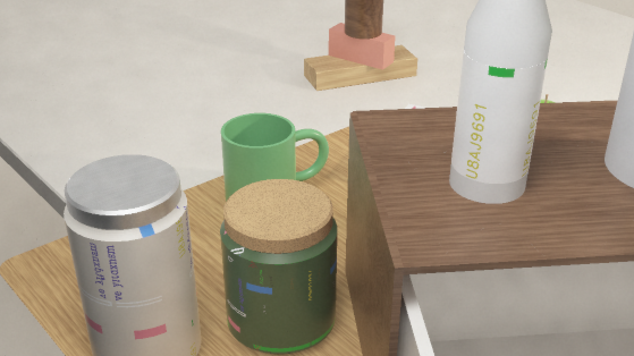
**Under 40in from the camera, the spot at pixel x=113, y=226? Yes or no?**
yes

**How far away does the jar located at x=279, y=265 sit from the point where this was shot? [inches] Round it.**
22

**Looking at this photo, what's the depth of the spot at pixel x=516, y=129? [inches] Round it.**
19

**Which lies at the greater depth: the mug located at x=267, y=158 or the spot at pixel x=13, y=103?**
spot at pixel x=13, y=103

**Please identify which of the block located at x=362, y=48 and the spot at pixel x=380, y=339 is nearest the camera.**
spot at pixel x=380, y=339

**Measure how far the block located at x=362, y=48 and the jar located at x=279, y=265 are from each other. [inches] Round it.**
20

